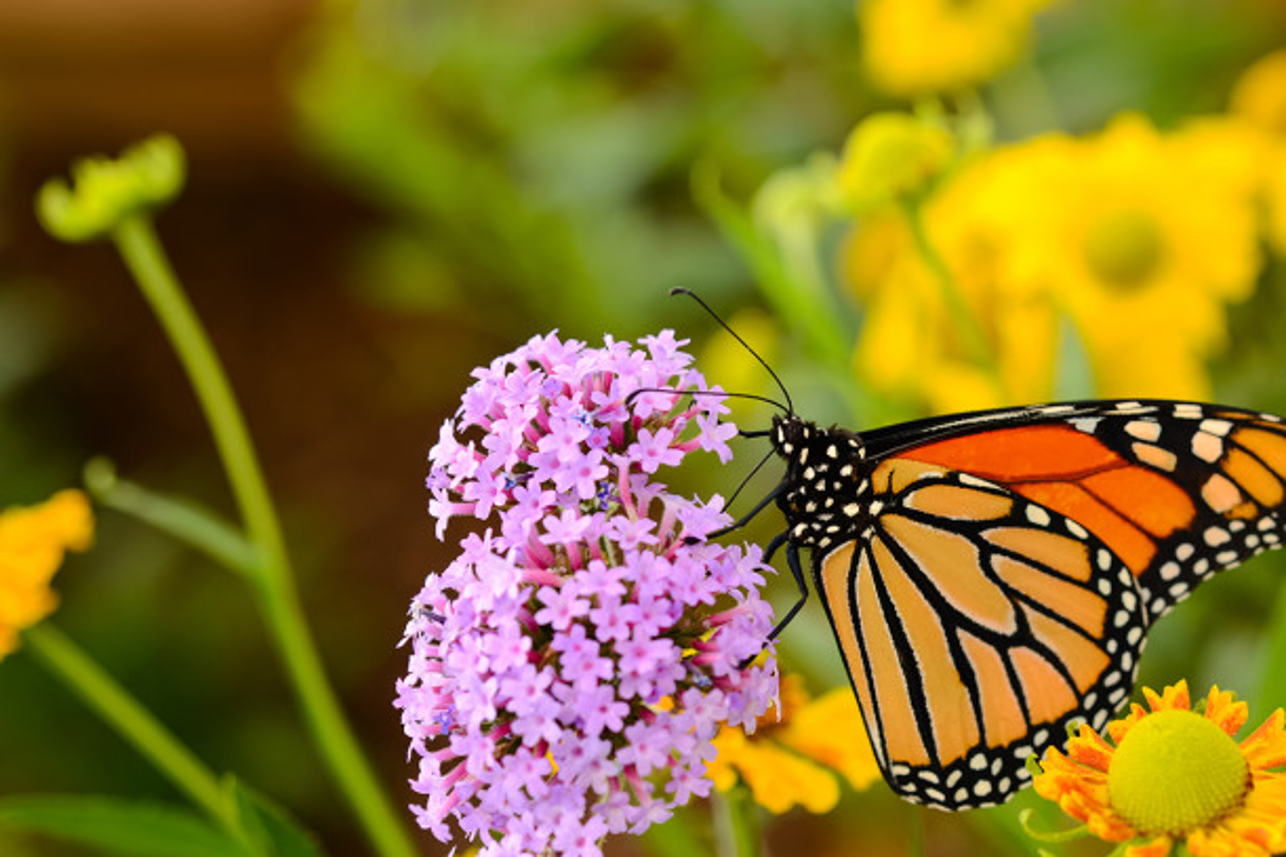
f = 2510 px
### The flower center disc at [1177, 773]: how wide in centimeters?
1

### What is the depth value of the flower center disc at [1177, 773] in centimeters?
21

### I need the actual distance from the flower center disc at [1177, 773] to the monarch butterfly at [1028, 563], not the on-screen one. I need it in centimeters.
6

